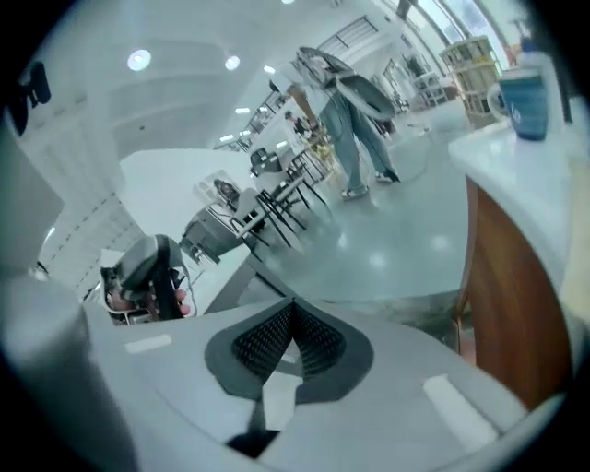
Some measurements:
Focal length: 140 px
Input: The spot at (371, 265) vs the spot at (266, 255): is the first one farther from the camera?
Output: no
Input: Estimate the true distance between the spot at (407, 322) and the spot at (287, 232). Answer in a sentence.
Output: I'd say 1.62 m.
Input: Estimate depth: the spot at (294, 246). Tell me briefly.
Output: Maybe 1.43 m.
Input: Next: the spot at (332, 123) or the spot at (287, 232), which is closer to the camera? Answer in a sentence.
Output: The nearer one is the spot at (332, 123).
